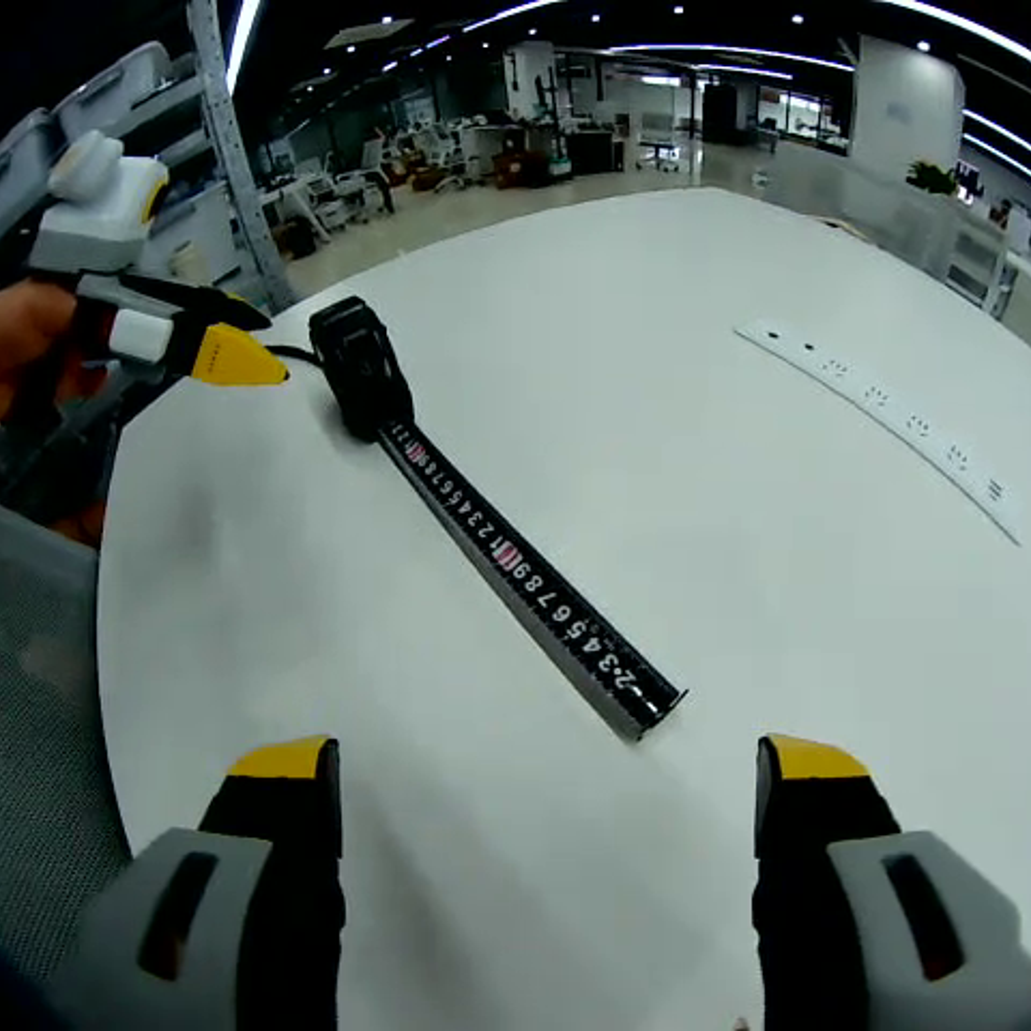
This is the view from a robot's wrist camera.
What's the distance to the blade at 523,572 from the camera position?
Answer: 203 mm.
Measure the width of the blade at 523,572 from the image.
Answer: 26 mm.
